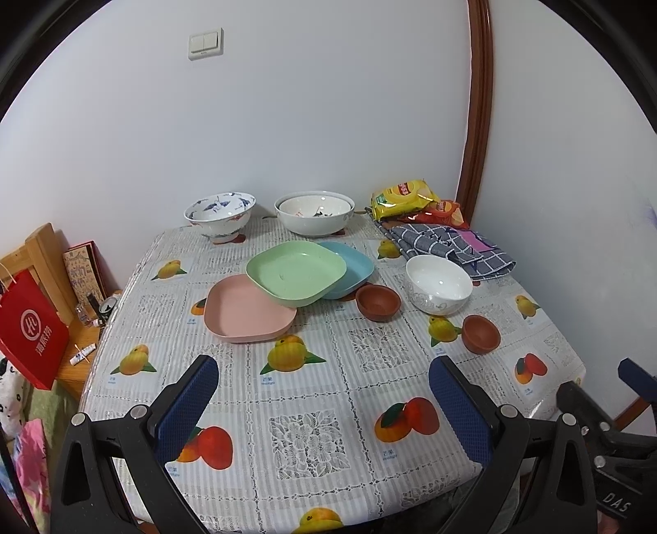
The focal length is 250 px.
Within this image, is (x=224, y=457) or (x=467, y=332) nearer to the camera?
(x=224, y=457)

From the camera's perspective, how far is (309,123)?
56.3cm

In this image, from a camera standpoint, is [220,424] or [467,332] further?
[467,332]

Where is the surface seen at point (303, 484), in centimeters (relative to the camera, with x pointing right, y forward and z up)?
(-2.2, 20.0, -20.5)

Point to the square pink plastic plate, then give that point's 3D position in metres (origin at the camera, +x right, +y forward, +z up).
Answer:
(249, 309), at (-0.122, 0.394, -0.038)

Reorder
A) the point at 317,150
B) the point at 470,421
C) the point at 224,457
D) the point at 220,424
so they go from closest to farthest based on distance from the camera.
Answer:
the point at 470,421
the point at 224,457
the point at 220,424
the point at 317,150

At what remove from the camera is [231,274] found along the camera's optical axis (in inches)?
18.16

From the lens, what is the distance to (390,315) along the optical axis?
1.205ft

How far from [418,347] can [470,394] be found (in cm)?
28.8

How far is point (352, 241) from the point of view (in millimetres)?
570

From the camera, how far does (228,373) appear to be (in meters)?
0.303

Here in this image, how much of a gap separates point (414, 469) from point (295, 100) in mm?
761

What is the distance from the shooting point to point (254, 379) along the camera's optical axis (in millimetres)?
299

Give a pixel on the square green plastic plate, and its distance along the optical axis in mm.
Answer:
[297,272], 423 mm

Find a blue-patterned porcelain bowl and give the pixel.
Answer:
(220, 216)

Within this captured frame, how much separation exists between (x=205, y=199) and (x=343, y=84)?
1.584 ft

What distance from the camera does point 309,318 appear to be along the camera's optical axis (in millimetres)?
389

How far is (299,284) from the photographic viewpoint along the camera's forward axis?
400 millimetres

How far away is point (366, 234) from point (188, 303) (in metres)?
0.437

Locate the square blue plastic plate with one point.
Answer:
(349, 269)

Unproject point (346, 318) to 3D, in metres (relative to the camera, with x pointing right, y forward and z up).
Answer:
(0.035, 0.394, -0.051)

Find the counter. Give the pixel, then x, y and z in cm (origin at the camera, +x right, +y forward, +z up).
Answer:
(312, 394), at (-1.4, 28.8, -13.3)

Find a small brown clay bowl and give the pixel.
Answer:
[378,303]
